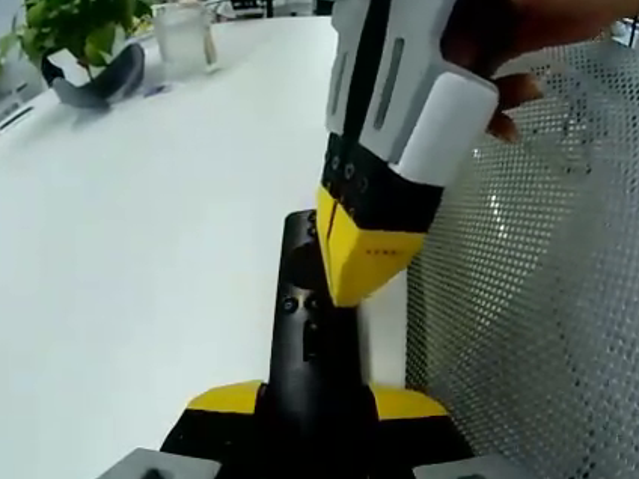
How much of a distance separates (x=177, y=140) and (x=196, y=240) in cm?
16.0

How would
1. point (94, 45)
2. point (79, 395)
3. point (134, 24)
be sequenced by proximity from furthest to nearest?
point (134, 24) > point (94, 45) > point (79, 395)

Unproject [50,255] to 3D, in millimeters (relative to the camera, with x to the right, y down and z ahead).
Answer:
(-209, 15, 183)

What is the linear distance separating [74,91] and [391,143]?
51.2 centimetres

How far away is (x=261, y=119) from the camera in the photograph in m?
0.32

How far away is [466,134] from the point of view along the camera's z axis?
2.66 inches

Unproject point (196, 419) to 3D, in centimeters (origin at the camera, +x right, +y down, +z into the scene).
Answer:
(-3.5, 5.3, 7.7)

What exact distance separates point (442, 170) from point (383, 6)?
5.7 cm

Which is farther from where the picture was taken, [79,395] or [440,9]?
[79,395]

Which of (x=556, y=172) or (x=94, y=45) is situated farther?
(x=94, y=45)

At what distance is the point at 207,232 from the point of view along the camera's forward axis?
198mm

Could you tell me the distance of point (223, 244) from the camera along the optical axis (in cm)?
19.1

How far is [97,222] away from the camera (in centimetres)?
20.9

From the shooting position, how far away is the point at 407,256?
0.10 m

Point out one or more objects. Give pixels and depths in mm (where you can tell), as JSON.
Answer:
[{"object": "glass jar", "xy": [187, 35]}, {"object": "potted plant", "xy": [92, 9], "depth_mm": 325}, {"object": "white mesh chair", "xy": [603, 288]}, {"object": "white table", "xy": [92, 261], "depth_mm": 180}, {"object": "black remote control", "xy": [306, 357], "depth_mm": 121}]

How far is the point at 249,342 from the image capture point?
144mm

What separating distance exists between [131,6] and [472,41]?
621 mm

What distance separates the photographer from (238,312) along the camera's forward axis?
156mm
